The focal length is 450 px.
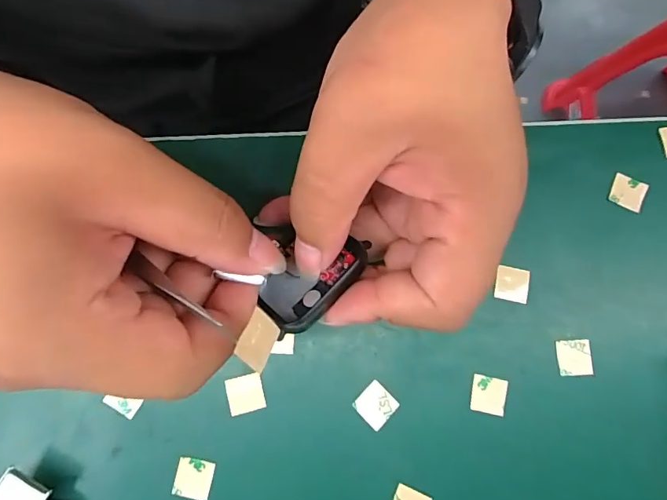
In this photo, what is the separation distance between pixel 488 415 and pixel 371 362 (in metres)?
0.056

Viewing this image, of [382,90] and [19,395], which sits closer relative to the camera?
[382,90]

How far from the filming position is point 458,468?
0.662 feet

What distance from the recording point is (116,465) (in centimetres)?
19.5

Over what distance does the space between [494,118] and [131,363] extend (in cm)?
13.0

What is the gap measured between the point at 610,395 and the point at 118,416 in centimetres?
21.7

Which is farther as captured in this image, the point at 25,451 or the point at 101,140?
the point at 25,451

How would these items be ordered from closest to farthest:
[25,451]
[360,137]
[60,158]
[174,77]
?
[60,158] < [360,137] < [25,451] < [174,77]

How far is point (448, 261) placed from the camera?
138 millimetres

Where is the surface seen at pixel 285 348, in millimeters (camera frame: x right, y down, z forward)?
(-22, 44, 205)

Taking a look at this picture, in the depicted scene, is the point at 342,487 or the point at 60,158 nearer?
the point at 60,158

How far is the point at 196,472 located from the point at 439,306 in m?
0.130

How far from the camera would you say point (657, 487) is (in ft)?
0.670

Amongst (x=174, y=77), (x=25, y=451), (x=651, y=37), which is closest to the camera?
(x=25, y=451)

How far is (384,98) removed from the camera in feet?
0.443

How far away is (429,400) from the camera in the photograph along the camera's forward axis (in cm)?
20.3

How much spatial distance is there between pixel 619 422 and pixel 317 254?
6.16 inches

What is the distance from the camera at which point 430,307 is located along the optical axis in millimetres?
145

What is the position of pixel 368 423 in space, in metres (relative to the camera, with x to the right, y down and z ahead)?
(0.015, 0.075, 0.201)

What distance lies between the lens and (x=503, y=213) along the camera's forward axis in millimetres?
145

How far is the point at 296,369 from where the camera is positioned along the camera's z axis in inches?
7.99

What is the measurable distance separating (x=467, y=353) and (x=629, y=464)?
8.2 centimetres

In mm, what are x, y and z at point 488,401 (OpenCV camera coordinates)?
(68, 67, 205)
